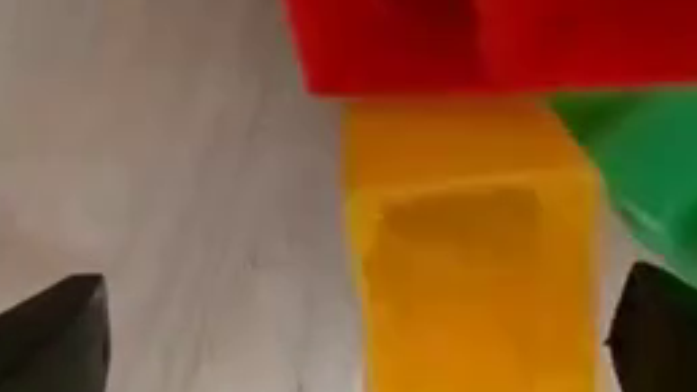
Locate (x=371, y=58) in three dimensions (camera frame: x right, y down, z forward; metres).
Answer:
(0.003, -0.018, 0.118)

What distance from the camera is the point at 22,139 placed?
0.16m

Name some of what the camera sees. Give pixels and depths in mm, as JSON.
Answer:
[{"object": "yellow block", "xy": [471, 320], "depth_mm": 108}]

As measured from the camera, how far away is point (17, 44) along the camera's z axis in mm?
152

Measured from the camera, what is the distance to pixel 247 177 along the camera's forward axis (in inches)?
6.50

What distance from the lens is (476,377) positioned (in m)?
0.11

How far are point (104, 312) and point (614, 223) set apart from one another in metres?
0.11

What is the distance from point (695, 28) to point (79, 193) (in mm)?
112

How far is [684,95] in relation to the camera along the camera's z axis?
13.4 centimetres

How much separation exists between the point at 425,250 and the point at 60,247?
0.303ft

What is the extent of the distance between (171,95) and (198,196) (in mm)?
20

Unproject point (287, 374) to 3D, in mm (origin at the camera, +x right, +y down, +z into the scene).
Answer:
(-13, 37, 184)

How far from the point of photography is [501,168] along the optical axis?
10.3 cm

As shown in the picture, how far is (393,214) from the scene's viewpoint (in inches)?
4.03

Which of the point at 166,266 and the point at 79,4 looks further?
the point at 166,266

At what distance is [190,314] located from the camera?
0.18 meters

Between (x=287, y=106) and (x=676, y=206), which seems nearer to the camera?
(x=676, y=206)
